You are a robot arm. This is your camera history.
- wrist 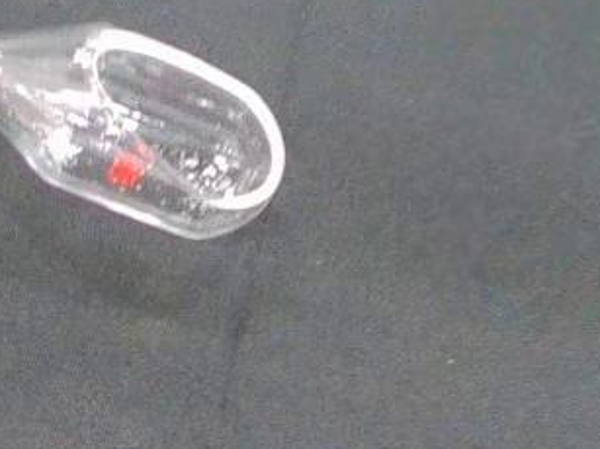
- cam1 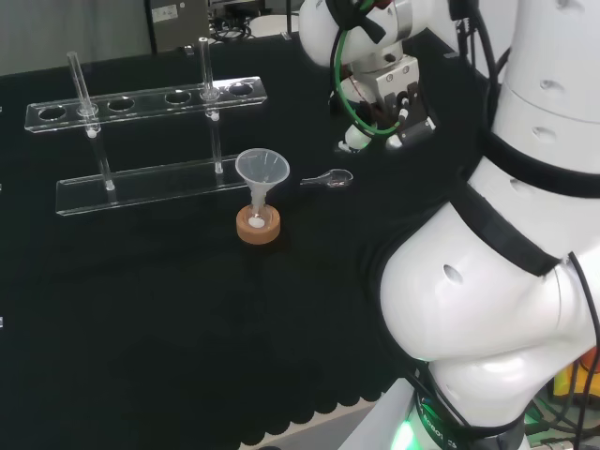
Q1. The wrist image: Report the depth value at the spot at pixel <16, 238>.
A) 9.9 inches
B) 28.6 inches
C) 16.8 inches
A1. A

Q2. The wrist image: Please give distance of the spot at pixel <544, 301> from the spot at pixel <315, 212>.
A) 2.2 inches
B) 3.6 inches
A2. A

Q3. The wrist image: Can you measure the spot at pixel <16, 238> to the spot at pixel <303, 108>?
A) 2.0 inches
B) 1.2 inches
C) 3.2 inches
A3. C

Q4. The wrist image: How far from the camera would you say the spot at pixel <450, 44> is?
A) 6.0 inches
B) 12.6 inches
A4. B

